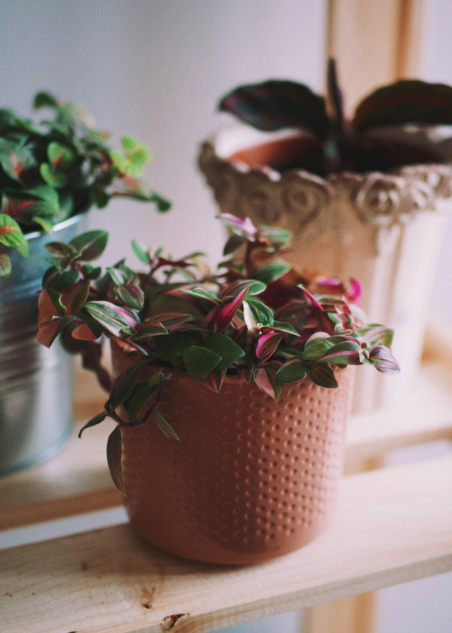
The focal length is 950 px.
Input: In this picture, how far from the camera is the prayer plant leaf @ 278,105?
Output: Roughly 68.3 cm.
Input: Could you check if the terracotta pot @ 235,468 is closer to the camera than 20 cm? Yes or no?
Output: No.
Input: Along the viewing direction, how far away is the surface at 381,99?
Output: Roughly 66.4 cm.
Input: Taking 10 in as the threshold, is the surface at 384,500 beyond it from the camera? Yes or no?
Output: Yes.
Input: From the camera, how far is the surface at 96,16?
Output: Roughly 81.6 cm.
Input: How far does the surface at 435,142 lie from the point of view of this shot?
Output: Roughly 69.4 cm.
